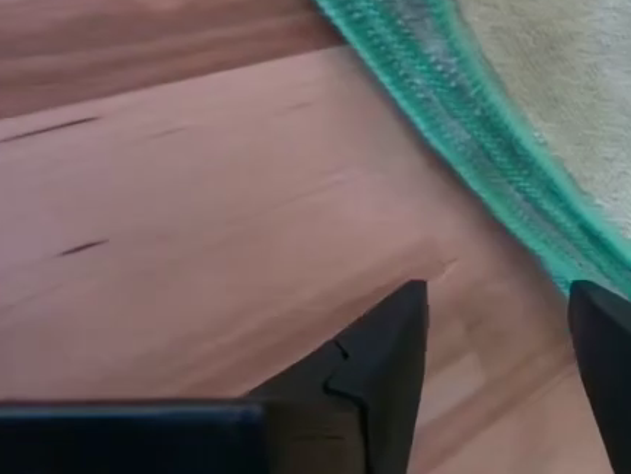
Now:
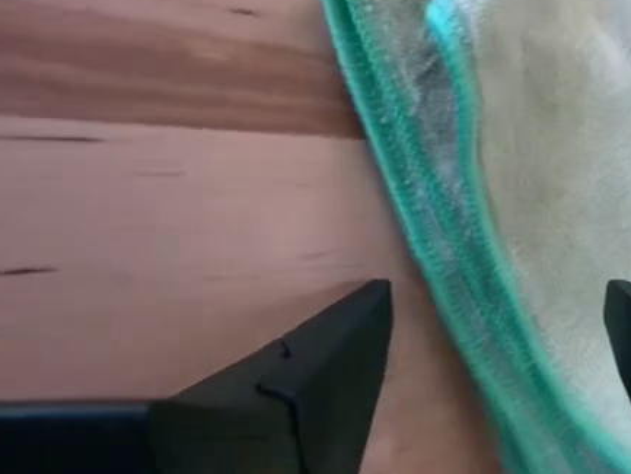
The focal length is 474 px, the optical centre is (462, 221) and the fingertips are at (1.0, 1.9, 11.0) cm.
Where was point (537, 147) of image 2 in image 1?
out of view
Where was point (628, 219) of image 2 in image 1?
out of view
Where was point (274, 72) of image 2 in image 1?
[232, 2]
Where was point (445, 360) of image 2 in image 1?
[491, 237]
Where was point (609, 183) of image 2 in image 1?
[630, 8]
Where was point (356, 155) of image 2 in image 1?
[342, 60]
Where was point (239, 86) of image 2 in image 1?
[205, 27]
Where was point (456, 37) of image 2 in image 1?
out of view
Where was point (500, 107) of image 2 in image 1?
out of view
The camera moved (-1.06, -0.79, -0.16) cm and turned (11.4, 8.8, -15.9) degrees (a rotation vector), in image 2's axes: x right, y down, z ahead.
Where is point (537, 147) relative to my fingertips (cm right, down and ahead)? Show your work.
Match in image 1: out of view, so can't triangulate
Depth ≈ 13.9 cm
Right of the camera = (x - centre x) · depth / focal length = (537 - 462) · 13.9 / 474 = 2.2 cm
Down from the camera = (y - centre y) · depth / focal length = (147 - 221) · 13.9 / 474 = -2.2 cm
From the fingertips = (right, down, depth) - fingertips = (2.2, -2.2, 13.9) - (1.0, 1.9, 11.0) = (1.2, -4.1, 2.9) cm
Between the fingers? no
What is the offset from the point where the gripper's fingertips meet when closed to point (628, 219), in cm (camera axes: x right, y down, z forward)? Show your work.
Match in image 1: out of view, so can't triangulate
Depth ≈ 16.9 cm
Right of the camera = (x - centre x) · depth / focal length = (628 - 462) · 16.9 / 474 = 5.9 cm
Down from the camera = (y - centre y) · depth / focal length = (219 - 221) · 16.9 / 474 = -0.1 cm
From the fingertips = (right, down, depth) - fingertips = (5.9, -0.1, 16.9) - (1.0, 1.9, 11.0) = (4.9, -2.0, 5.9) cm
Between the fingers? no
